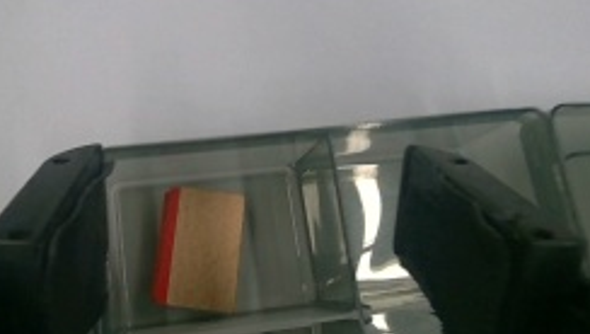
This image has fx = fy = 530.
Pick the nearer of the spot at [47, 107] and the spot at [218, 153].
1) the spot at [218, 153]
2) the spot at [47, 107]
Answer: 1
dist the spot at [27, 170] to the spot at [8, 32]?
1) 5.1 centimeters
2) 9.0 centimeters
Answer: 1
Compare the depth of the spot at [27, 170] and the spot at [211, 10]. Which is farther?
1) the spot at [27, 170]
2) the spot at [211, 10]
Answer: 2
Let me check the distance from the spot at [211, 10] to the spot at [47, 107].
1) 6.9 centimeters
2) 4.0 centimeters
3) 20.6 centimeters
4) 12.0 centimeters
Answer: 1
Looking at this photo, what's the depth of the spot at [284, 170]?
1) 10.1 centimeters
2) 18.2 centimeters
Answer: 2
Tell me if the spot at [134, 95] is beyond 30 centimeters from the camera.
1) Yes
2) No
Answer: 2
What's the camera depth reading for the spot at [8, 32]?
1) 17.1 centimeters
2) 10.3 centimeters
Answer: 1
